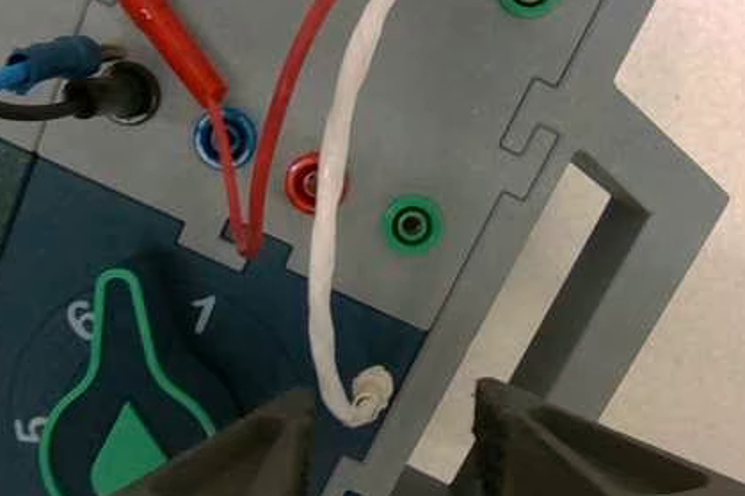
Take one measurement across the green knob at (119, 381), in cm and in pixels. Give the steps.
Actual size ≈ 3.7 cm
Opposite edges: (39, 444), (173, 341)
Size in pixels = √((173 − 39)² + (444 − 341)²) = 169 px
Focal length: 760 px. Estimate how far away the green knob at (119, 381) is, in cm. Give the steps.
Depth = focal length × actual size / size in pixels = 760 × 3.7 / 169 = 16.6 cm
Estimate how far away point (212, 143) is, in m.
0.168
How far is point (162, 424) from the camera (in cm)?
16.4
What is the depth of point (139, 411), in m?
0.163
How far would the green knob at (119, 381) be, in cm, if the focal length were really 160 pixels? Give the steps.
Depth = focal length × actual size / size in pixels = 160 × 3.7 / 169 = 3.5 cm
